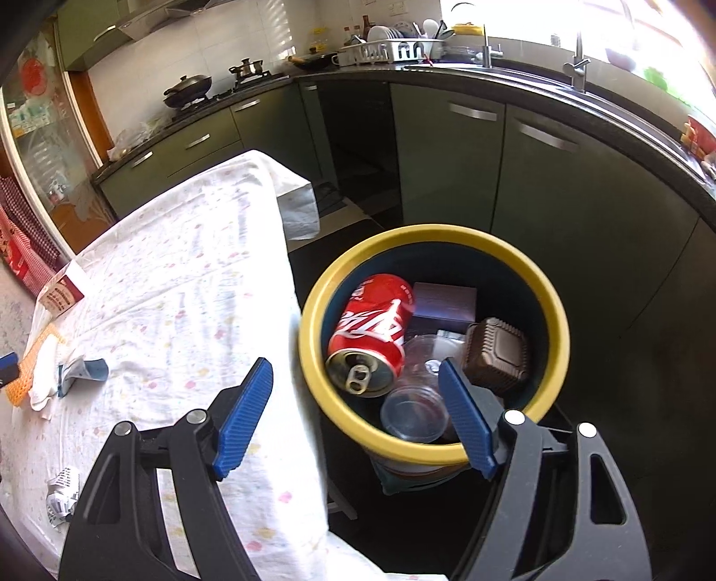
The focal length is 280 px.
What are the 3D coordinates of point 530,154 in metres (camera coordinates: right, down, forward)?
(0.323, -0.257, 0.386)

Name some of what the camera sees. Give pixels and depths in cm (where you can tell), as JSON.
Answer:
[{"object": "round yellow-rimmed dark-blue trash bin", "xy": [552, 308], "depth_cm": 19.5}, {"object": "brown ribbed square plastic container", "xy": [499, 353], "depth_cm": 20.8}, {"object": "dark purple box", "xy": [443, 304], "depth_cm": 29.0}, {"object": "crushed red Coca-Cola can", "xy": [373, 335], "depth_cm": 20.0}, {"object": "clear plastic cup", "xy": [414, 409]}]

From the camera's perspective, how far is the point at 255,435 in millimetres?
131

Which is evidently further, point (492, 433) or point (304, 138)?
point (304, 138)

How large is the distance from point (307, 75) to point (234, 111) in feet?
1.410

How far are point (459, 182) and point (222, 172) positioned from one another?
0.542 m

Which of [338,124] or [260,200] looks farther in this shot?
[338,124]

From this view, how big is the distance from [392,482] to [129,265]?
2.054 feet

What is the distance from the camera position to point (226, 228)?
10.67 inches

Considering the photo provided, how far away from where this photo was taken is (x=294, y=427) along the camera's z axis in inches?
5.85

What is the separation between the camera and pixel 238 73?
1133mm

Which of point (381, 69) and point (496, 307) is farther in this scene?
point (381, 69)

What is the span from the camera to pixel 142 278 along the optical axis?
0.247m

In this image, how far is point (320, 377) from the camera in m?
0.194

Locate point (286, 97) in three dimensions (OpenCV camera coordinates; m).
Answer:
(-0.370, -1.062, 1.178)

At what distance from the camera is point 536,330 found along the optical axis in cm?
21.4

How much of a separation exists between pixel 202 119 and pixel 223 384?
149.9 centimetres

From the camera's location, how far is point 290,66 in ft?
4.310
